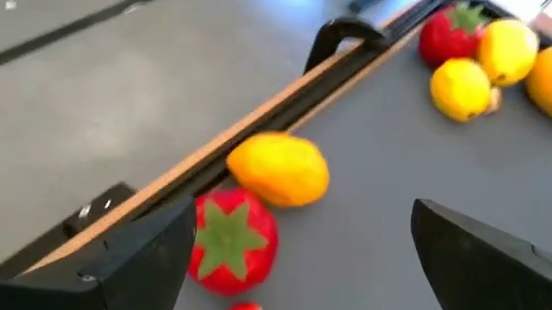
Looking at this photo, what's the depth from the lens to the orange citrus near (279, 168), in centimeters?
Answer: That's 25.6 cm.
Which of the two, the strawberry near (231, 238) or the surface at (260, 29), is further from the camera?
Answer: I'd go with the surface at (260, 29).
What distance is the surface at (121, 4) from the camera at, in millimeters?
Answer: 1644 mm from the camera.
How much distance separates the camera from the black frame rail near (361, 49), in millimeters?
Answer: Close to 394 mm.
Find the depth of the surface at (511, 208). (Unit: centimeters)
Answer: 32.9 cm, roughly.
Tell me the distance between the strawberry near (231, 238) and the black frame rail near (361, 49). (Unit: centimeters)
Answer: Just about 28.0 cm.
